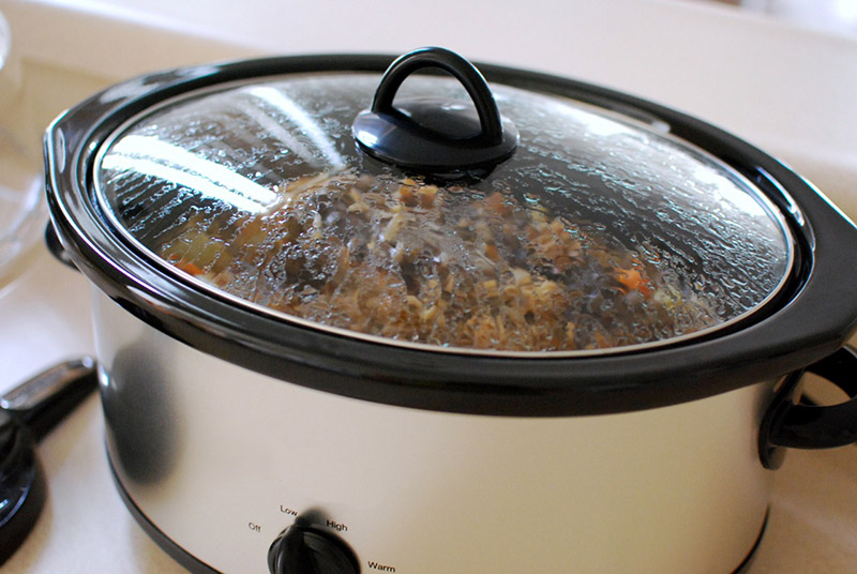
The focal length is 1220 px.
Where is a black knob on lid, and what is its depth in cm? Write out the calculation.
Pixel: (436, 120)
Opposite edges: (361, 111), (515, 133)
Size in pixels = sqrt((515 - 361)^2 + (133 - 111)^2) = 156 px
True size ≈ 6.8 cm
Depth = focal length * true size / size in pixels = 1220 * 6.8 / 156 = 53.2 cm
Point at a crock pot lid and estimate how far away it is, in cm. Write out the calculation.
Pixel: (405, 227)
Opposite edges: (94, 179), (791, 259)
Size in pixels = sqrt((791 - 94)^2 + (259 - 179)^2) = 702 px
True size ≈ 29.5 cm
Depth = focal length * true size / size in pixels = 1220 * 29.5 / 702 = 51.3 cm
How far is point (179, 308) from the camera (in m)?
0.452
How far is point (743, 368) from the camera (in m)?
0.450
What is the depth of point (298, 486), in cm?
48.5
